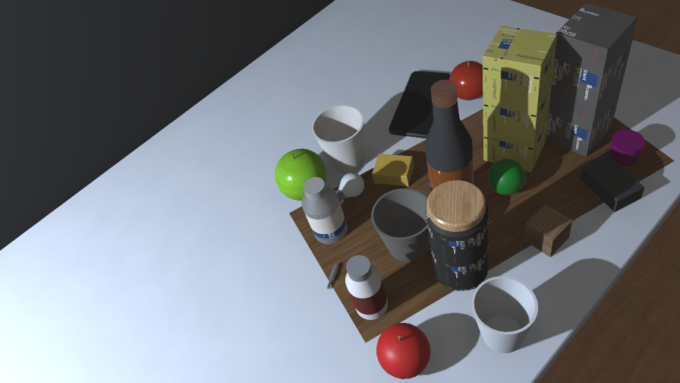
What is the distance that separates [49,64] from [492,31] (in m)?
0.769

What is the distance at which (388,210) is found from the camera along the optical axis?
78.0 cm

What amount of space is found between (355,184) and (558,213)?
28.9cm

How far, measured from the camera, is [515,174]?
777 mm

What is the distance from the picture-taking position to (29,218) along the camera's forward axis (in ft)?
3.181

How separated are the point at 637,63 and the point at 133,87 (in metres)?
0.864

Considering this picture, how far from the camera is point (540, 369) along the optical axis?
2.145 feet

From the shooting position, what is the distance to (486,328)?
61.8 cm

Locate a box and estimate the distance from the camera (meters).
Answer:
(517,94), 0.728 meters

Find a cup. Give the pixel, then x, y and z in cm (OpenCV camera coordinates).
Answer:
(402, 222), at (9.0, 4.4, 80.4)

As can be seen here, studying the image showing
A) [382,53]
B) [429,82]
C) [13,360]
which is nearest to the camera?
[13,360]

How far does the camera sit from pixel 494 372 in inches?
26.08

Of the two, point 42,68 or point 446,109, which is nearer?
point 446,109

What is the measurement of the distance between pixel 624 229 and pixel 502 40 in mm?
299

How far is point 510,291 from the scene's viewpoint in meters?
0.661

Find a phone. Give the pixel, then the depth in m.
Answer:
[416,106], 0.957 m

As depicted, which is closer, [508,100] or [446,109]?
[446,109]

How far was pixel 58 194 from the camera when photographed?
0.986m

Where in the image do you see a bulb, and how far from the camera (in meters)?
[350, 186], 0.845 meters

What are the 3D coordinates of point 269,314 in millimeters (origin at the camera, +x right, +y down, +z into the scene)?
(-98, 170, 774)

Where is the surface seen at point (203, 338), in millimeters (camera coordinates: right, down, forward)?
(-190, 204, 772)
